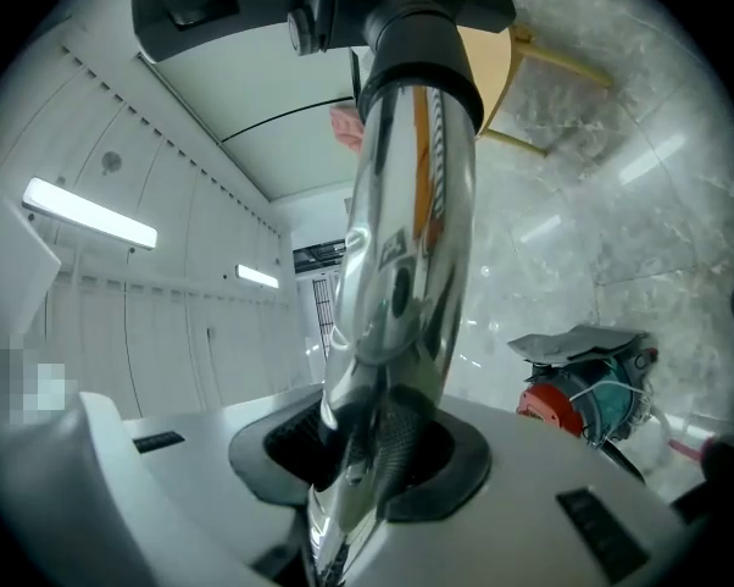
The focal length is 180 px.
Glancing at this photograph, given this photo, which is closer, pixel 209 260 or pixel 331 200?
pixel 209 260

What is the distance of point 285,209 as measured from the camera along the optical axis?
3729 mm

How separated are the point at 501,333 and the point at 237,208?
4.175 metres

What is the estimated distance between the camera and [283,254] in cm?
442.3

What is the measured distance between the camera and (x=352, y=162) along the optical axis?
2.978 meters

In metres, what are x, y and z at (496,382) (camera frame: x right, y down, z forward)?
(0.995, 0.675, 1.171)

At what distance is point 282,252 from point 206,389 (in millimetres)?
3620

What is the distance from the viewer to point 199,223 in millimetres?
1913

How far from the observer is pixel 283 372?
135.29 inches

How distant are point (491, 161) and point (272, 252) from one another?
171.88 inches

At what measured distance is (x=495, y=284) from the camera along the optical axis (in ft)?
3.606

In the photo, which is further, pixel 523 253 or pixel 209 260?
pixel 209 260

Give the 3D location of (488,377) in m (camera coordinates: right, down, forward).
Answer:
(1.000, 0.687, 1.294)

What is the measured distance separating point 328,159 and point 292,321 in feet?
11.866

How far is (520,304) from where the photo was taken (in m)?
0.886

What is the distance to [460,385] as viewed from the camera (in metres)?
1.886

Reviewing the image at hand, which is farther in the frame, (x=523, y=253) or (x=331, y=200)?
(x=331, y=200)
